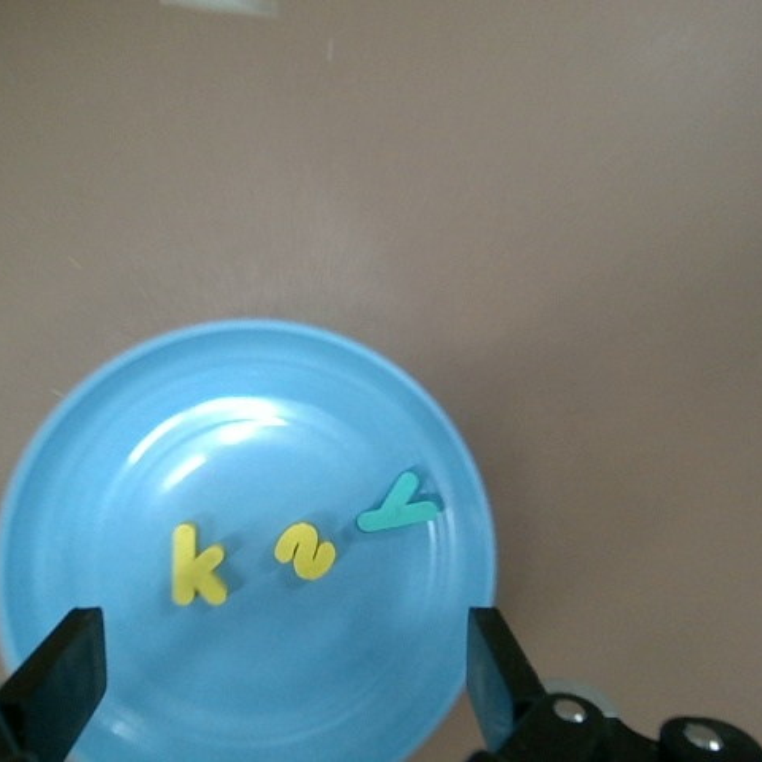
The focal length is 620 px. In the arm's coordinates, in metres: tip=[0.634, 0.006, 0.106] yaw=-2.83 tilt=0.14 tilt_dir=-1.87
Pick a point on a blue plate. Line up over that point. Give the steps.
Blue plate: pixel (235, 432)
Going straight down, the gripper lands at: (285, 539)
Offset right in the picture ≈ -0.021 m
Offset up in the picture ≈ 0.046 m
Picture right, in the arm's axes = (cos(yaw), sin(yaw)) = (cos(-2.83), sin(-2.83)) = (-0.952, -0.307)
Picture up, in the arm's axes = (-sin(yaw), cos(yaw)) = (0.307, -0.952)
Move = offset right × picture right + offset up × picture up = -0.021 × (-0.952, -0.307) + 0.046 × (0.307, -0.952) = (0.034, -0.037) m
Target = tip + move = (0.634, 0.006) + (0.034, -0.037) = (0.668, -0.031) m
Length of the move = √(0.034² + (-0.037)²) = 0.050 m
Lined up before the move (within 0.02 m)? 0.050 ≥ 0.02, so no
